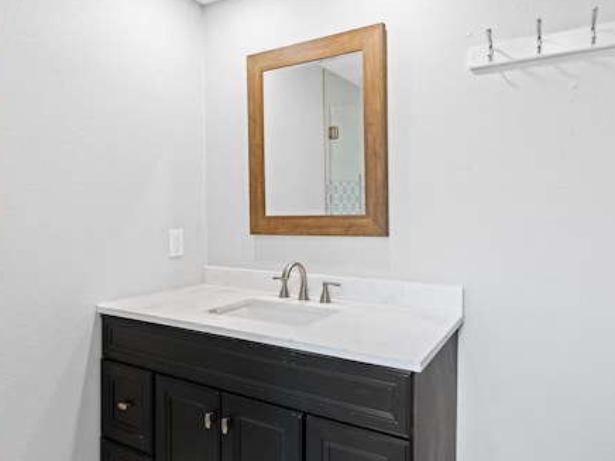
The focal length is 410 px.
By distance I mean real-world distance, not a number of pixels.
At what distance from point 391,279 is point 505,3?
110 cm

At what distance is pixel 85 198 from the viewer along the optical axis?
169cm

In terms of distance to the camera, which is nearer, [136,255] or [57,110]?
[57,110]

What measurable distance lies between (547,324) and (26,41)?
6.67 feet

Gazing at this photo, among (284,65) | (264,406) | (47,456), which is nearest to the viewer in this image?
(264,406)

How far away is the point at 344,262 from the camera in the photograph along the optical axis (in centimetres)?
178

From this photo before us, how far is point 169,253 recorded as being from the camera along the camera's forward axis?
203 centimetres

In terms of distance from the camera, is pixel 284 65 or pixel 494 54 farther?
pixel 284 65

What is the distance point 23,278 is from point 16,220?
0.65 ft

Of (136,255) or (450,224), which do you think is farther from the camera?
(136,255)

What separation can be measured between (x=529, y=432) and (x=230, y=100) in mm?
1901

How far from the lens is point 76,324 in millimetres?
1669

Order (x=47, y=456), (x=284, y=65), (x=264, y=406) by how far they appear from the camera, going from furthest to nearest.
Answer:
1. (x=284, y=65)
2. (x=47, y=456)
3. (x=264, y=406)

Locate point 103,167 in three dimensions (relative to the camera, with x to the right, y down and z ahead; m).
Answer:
(-0.82, -0.26, 1.75)

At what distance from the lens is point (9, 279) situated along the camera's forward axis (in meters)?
1.47

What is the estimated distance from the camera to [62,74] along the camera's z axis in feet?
5.27

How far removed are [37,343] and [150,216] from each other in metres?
0.65

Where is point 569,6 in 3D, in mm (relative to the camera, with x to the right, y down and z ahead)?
(869, -744, 1282)

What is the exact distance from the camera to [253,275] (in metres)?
2.02

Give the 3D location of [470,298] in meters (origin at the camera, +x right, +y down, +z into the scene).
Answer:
(0.61, 0.25, 1.48)

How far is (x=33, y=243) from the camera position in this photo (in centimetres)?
153

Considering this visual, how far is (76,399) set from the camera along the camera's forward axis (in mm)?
1673

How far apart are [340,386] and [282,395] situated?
21 cm
